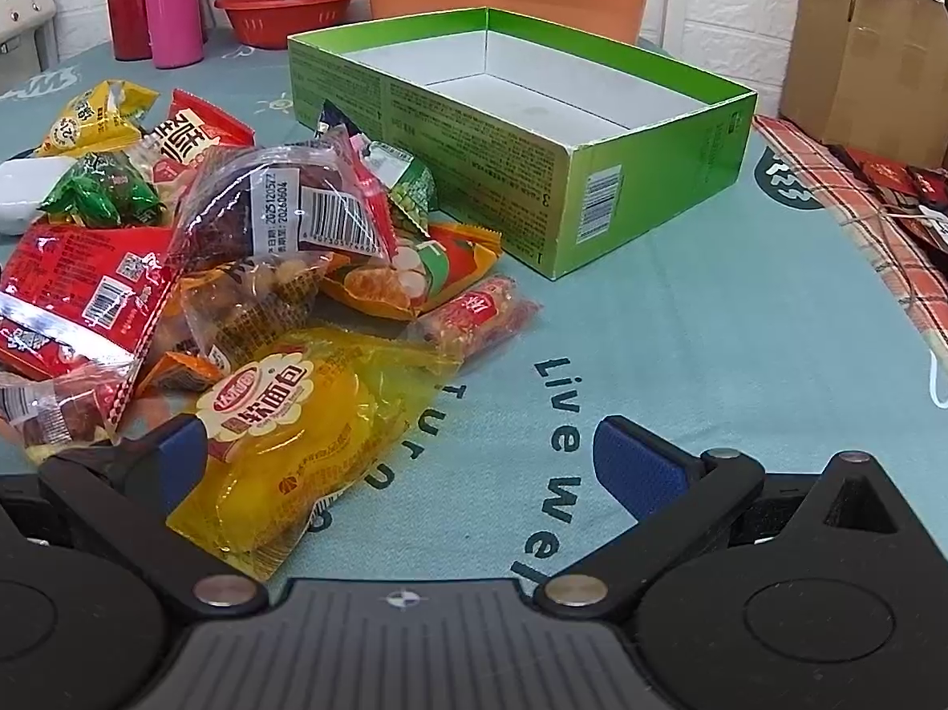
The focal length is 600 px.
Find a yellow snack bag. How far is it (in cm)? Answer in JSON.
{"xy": [297, 425], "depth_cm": 15.4}
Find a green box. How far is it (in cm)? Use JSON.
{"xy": [484, 74], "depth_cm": 52.5}
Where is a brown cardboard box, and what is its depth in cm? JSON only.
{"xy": [877, 70], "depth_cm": 54.6}
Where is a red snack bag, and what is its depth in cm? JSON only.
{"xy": [79, 295], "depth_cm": 20.5}
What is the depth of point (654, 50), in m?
0.666
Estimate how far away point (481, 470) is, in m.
0.189
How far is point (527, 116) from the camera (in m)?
0.448
